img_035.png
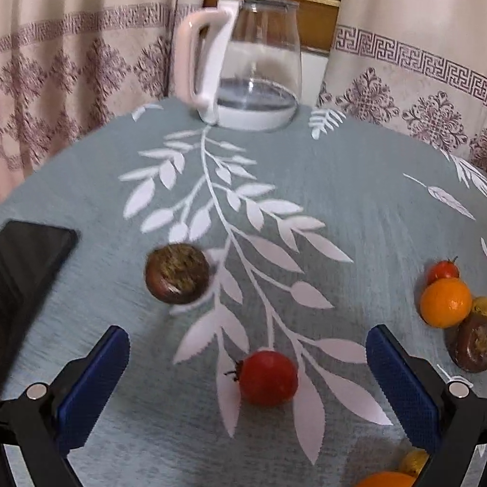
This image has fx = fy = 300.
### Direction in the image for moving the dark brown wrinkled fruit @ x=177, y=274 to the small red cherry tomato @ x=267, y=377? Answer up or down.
down

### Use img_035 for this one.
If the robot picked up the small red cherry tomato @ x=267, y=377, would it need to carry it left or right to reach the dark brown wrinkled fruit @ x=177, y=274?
left

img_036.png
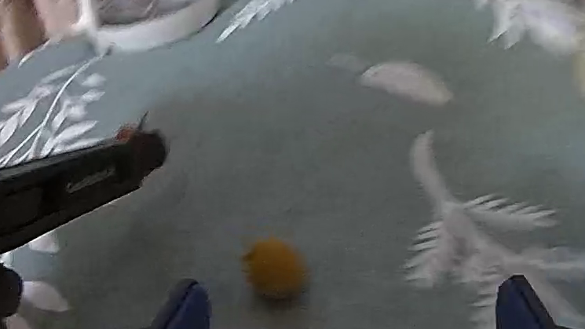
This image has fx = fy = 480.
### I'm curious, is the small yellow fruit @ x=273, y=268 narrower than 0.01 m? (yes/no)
no

